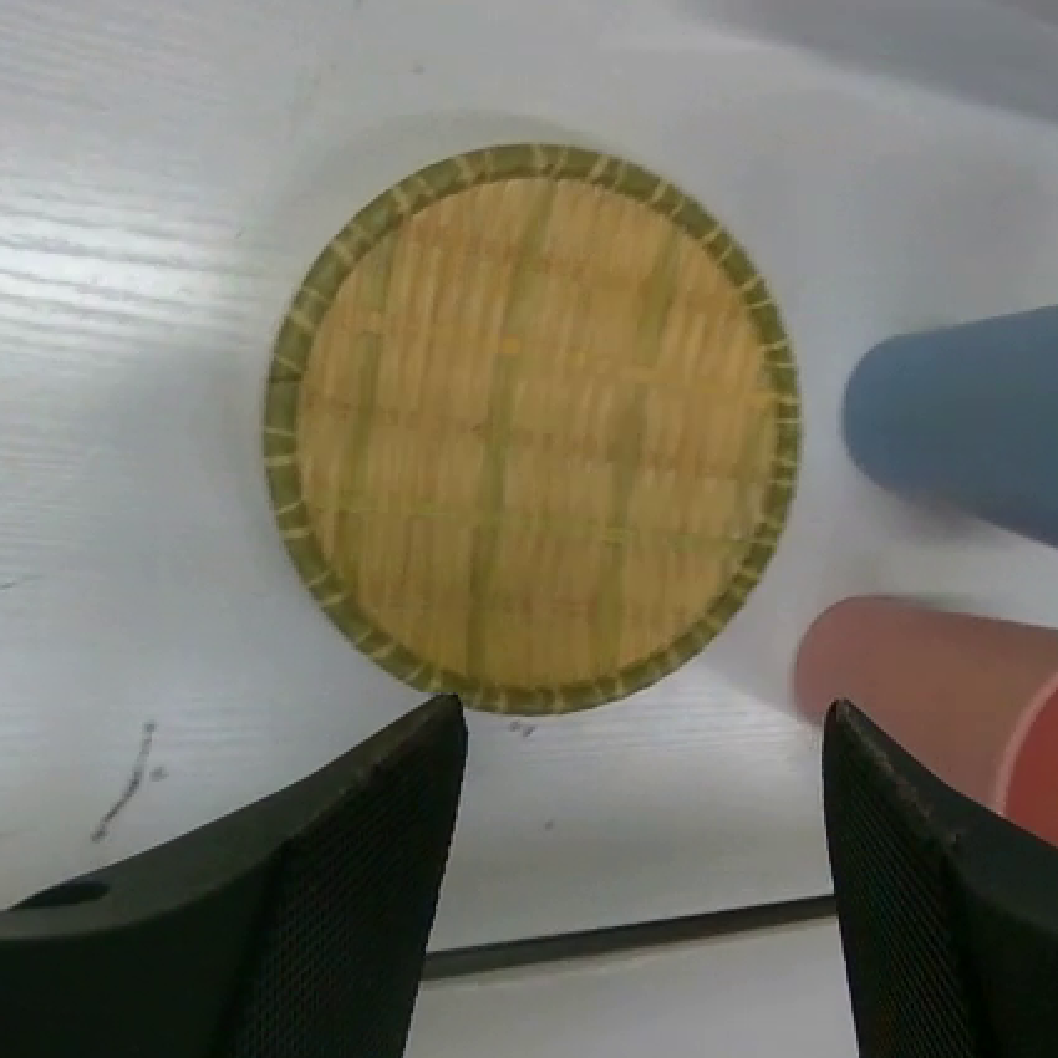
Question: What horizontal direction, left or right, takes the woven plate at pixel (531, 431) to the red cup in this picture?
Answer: right

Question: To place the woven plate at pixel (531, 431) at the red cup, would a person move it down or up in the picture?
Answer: down

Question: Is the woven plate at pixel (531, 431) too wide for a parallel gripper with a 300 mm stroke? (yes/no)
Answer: no

